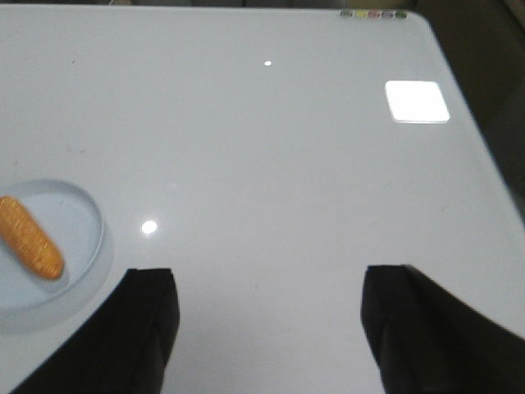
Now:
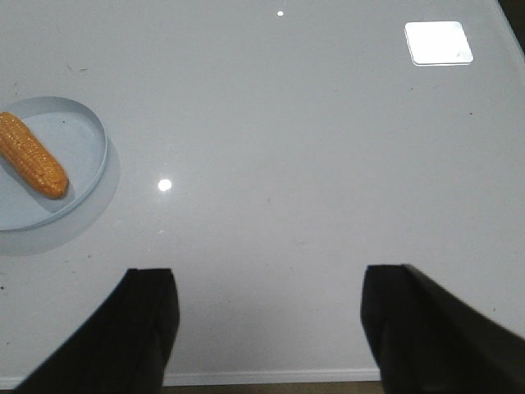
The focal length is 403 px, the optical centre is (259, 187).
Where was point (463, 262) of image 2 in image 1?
hidden
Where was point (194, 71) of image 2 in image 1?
[186, 153]
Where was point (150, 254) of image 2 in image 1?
hidden
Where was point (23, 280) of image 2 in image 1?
[19, 365]
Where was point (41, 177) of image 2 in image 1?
[39, 261]
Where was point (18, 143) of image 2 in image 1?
[18, 227]
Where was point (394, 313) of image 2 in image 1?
on the gripper
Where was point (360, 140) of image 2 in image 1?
[339, 221]
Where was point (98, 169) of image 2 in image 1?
[93, 250]
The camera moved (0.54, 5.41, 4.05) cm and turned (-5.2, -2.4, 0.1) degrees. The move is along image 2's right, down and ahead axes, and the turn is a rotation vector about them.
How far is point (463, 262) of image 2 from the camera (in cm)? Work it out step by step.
Match in image 1: hidden, so can't triangulate
Depth ≈ 41.6 cm
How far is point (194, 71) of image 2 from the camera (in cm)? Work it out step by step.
Match in image 1: (186, 153)
Lens distortion: small
Corrected for the turn = (186, 153) rotated by (5.2, 2.4, -0.1) degrees = (202, 116)
Parallax in y = 116 - 71 = 45 px
Pixels from centre = 116 - 187 = -71 px
Depth = (focal length · move down - pixels from centre · move ahead) / parallax = (403 · 5.41 - (-71) · 4.05) / 45 = (2180.23 - (-287.55)) / 45 = 2467.78 / 45 = 54.8 cm
